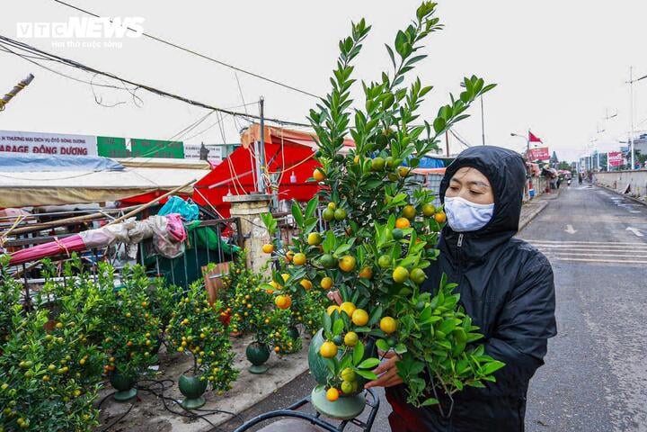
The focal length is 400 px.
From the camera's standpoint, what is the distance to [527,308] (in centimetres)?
149

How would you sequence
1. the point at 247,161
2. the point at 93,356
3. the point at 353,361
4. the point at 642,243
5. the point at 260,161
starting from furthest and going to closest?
the point at 642,243, the point at 247,161, the point at 260,161, the point at 93,356, the point at 353,361

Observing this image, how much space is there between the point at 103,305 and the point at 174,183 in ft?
21.5

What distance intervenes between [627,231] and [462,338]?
1594 cm

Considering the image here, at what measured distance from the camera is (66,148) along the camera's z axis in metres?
15.4

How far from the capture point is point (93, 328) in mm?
2955

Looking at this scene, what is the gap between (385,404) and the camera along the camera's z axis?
361 centimetres

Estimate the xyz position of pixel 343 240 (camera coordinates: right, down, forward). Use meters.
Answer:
(0.07, 0.08, 1.35)

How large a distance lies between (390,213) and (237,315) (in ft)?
9.79

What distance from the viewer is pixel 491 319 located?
5.14ft

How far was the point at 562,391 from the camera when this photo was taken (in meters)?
3.75

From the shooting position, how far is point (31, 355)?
90.8 inches

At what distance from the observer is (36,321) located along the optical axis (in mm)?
2453

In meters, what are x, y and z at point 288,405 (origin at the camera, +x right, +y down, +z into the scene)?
(-0.32, 1.70, 3.58)

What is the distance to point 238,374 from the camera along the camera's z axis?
3.95 metres

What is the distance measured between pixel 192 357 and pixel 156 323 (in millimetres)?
1116

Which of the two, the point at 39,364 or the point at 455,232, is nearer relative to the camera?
the point at 455,232

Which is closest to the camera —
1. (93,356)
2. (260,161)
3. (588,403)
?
(93,356)

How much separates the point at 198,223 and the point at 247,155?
116 inches

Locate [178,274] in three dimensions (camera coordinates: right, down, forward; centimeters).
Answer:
(-189, 77, 519)

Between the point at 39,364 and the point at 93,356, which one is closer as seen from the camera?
the point at 39,364

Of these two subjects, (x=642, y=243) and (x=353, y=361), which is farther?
(x=642, y=243)

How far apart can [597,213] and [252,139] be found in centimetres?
1983
